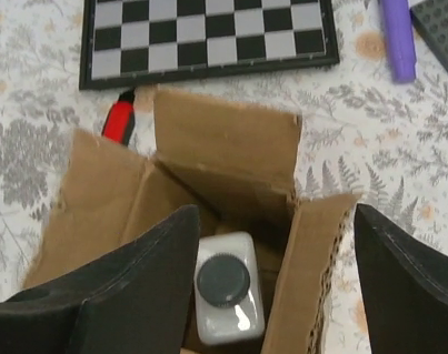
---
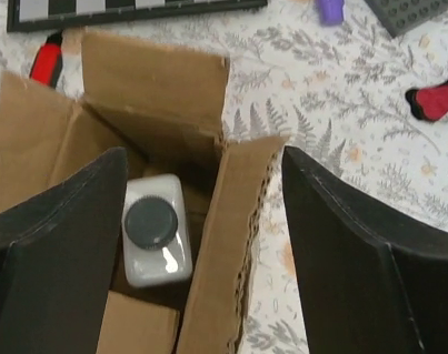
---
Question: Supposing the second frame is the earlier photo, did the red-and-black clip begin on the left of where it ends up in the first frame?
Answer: Yes.

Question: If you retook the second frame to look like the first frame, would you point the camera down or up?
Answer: Up.

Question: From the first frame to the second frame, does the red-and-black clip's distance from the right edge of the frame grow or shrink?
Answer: Grow.

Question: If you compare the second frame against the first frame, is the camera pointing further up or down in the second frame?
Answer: Down.

